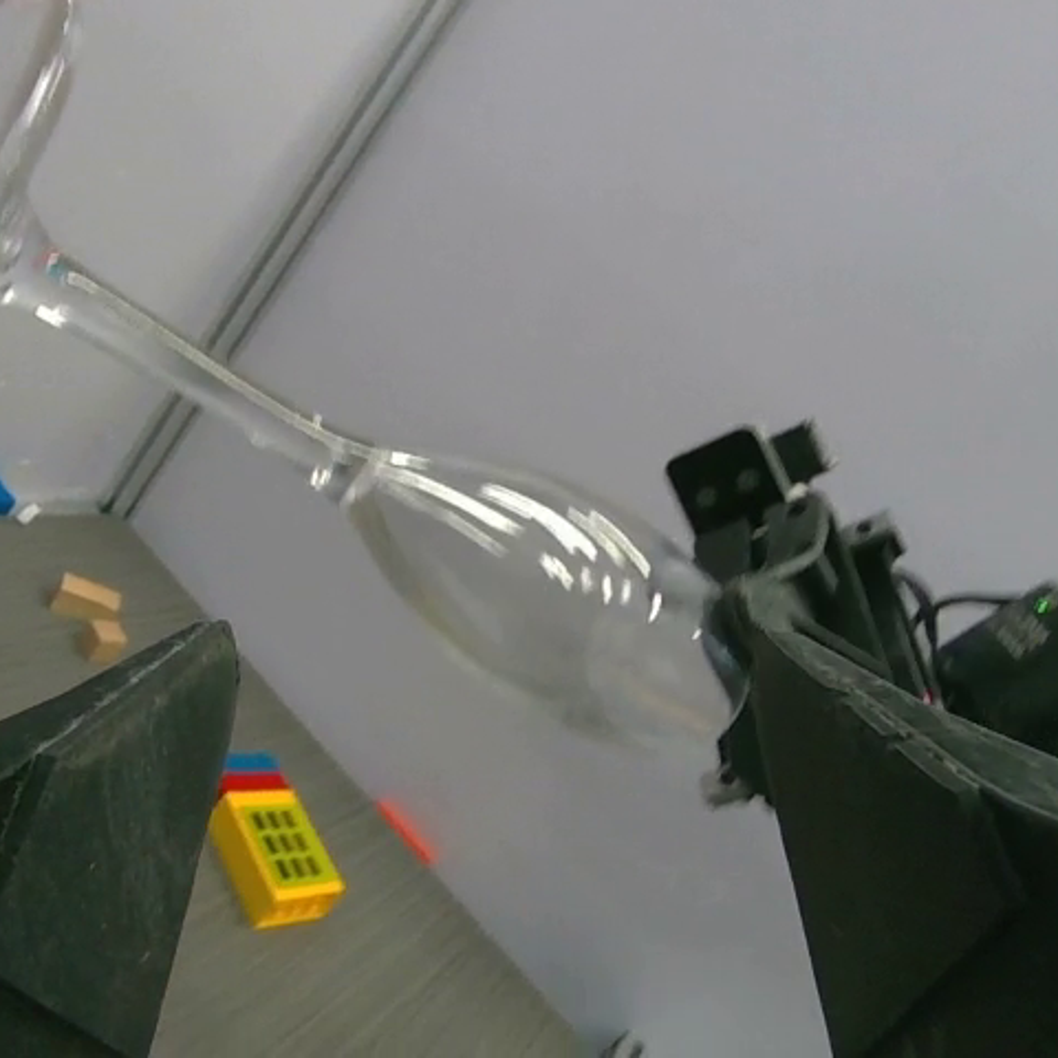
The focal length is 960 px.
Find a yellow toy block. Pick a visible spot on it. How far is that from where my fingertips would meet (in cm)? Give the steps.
Where the fingertips would meet: pixel (489, 648), depth ≈ 14.9 cm
Yellow toy block: pixel (285, 880), depth ≈ 68.0 cm
Forward = object depth - fingertip depth = 68.0 - 14.9 = 53.1 cm
Right of the fingertips ≈ -15.7 cm
Down from the fingertips ≈ 23.2 cm
Distance = sqrt(forward^2 + right^2 + down^2) = sqrt(53.1^2 + (-15.7)^2 + 23.2^2) = 60.0 cm
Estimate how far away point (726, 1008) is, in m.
0.792
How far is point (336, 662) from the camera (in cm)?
92.3
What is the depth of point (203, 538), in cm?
98.0
